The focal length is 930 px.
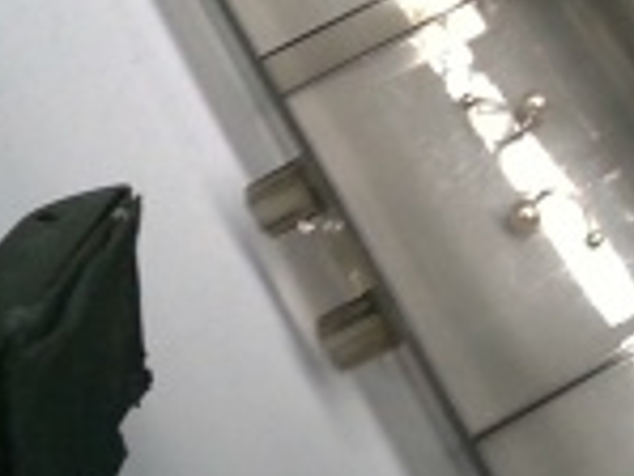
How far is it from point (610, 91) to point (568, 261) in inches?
1.35

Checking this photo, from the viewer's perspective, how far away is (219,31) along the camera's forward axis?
0.589 ft

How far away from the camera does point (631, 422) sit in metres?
0.156

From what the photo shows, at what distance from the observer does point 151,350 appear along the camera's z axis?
0.164m

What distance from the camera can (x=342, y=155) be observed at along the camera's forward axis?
0.561ft

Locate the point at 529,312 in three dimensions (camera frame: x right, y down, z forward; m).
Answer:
(0.037, 0.013, 0.161)

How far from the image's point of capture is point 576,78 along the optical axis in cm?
17.2

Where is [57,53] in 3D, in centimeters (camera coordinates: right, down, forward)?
(-5.0, -3.6, 18.0)

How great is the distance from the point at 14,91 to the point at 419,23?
0.258ft

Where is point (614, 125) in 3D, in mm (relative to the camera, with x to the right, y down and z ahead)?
(56, -21, 169)

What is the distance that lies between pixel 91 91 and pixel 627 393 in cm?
11.2

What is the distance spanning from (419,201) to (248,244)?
0.032 metres

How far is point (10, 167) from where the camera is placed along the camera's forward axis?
0.573 ft

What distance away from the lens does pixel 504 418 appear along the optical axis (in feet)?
0.516

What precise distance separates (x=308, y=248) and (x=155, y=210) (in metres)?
0.029

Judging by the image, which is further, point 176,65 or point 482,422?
point 176,65

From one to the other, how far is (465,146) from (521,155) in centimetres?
1.0

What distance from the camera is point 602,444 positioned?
0.509ft

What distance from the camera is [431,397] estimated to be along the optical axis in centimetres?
15.8
